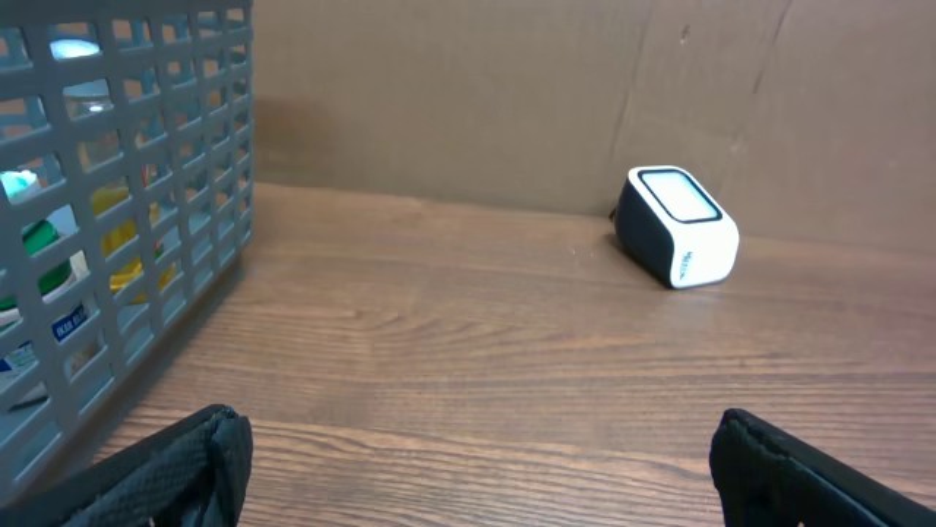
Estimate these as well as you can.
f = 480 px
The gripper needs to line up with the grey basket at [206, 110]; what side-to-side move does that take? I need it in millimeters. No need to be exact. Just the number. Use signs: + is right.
-167

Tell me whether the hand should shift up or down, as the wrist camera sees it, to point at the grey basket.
up

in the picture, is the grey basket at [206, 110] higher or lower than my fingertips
higher

